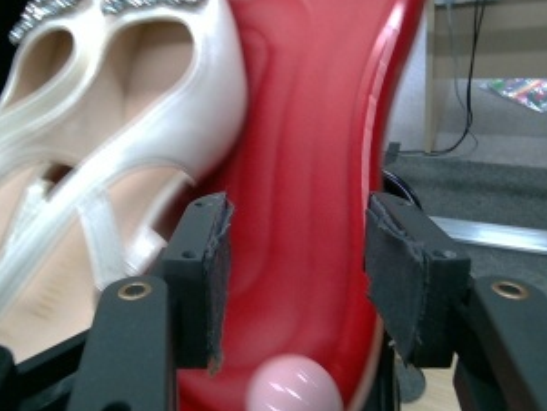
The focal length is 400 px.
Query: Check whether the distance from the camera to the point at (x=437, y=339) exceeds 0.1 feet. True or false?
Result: True
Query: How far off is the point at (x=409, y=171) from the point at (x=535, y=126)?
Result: 1.8 feet
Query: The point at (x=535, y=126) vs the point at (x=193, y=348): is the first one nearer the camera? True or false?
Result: False
